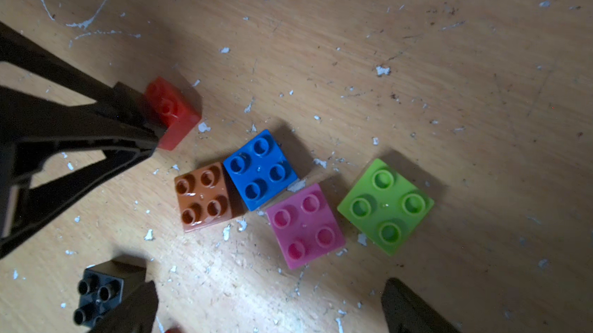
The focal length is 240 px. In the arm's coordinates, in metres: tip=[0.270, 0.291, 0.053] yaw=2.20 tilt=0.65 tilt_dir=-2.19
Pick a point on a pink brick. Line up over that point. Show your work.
Pink brick: at (305, 225)
Where the gripper would land: (283, 262)
Gap right in the picture ≈ 0.014 m
Gap up in the picture ≈ 0.023 m
Picture right, in the arm's axes = (cos(yaw), sin(yaw)) = (cos(2.20), sin(2.20)) = (-0.589, 0.808)
Picture up, in the arm's axes = (-sin(yaw), cos(yaw)) = (-0.808, -0.589)
Move = gap right · picture right + gap up · picture up = 0.014 · (-0.589, 0.808) + 0.023 · (-0.808, -0.589) = (-0.027, -0.002) m
New position = tip + move = (0.270, 0.291) + (-0.027, -0.002) = (0.243, 0.289) m
Length of the move = √((-0.027)² + (-0.002)²) = 0.027 m
Already lined up (within 0.02 m)? 0.027 ≥ 0.02, so no
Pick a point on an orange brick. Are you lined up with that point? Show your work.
Orange brick: at (202, 198)
Where the gripper would land: (283, 262)
Gap right in the picture ≈ -0.043 m
Gap up in the picture ≈ 0.034 m
Picture right, in the arm's axes = (cos(yaw), sin(yaw)) = (cos(2.20), sin(2.20)) = (-0.589, 0.808)
Picture up, in the arm's axes = (-sin(yaw), cos(yaw)) = (-0.808, -0.589)
Move = gap right · picture right + gap up · picture up = -0.043 · (-0.589, 0.808) + 0.034 · (-0.808, -0.589) = (-0.002, -0.055) m
New position = tip + move = (0.270, 0.291) + (-0.002, -0.055) = (0.268, 0.236) m
Length of the move = √((-0.002)² + (-0.055)²) = 0.055 m
Lined up (within 0.02 m)? 0.055 ≥ 0.02, so no
